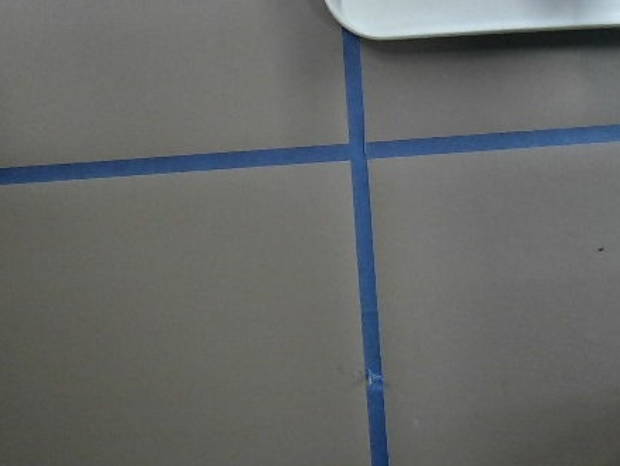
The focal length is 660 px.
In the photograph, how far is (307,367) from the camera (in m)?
0.39

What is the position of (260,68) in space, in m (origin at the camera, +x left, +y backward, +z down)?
(0.029, -0.380, -0.096)

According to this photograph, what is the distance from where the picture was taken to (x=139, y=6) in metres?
0.38

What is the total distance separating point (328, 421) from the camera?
0.39 metres

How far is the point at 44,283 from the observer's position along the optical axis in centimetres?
38.7

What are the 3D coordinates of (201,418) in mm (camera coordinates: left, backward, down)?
(64, -391, 109)

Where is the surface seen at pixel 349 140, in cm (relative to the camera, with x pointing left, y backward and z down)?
(-2.3, -38.3, -5.4)

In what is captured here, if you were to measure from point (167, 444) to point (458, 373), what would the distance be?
0.18 metres

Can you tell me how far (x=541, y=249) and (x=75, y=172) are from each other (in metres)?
0.28

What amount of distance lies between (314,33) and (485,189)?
135 millimetres

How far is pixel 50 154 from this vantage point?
0.38 metres

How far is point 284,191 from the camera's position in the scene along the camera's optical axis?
384mm

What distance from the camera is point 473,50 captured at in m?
0.38

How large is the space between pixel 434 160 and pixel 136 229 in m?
0.18

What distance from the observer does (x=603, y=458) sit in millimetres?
393

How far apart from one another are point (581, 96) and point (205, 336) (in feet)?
0.85

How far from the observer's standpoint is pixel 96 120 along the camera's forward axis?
38.2 centimetres

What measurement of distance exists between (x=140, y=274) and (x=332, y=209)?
11.9 cm
